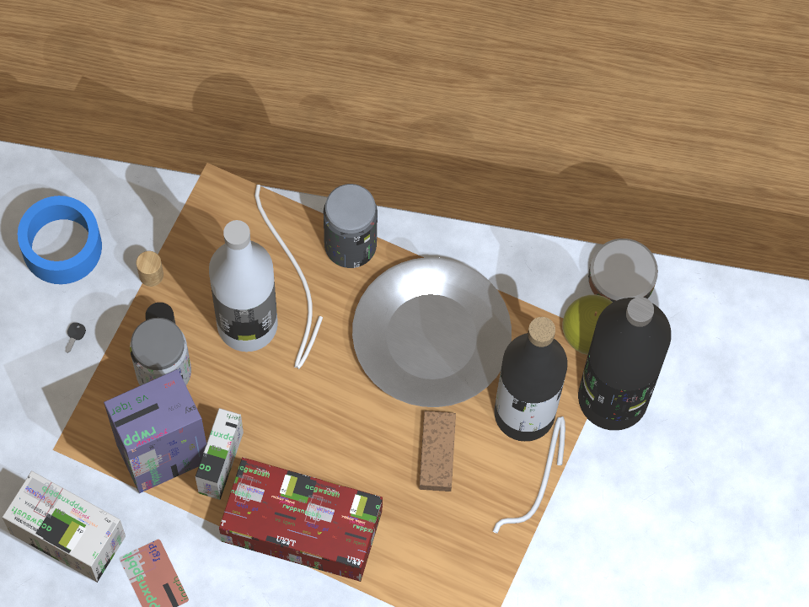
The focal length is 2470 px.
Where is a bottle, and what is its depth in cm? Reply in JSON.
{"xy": [624, 362], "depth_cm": 282.5}
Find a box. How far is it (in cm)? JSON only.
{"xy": [219, 453], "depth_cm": 295.0}
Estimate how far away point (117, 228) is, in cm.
312.9
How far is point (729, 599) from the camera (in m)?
2.98
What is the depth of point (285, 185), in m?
3.81
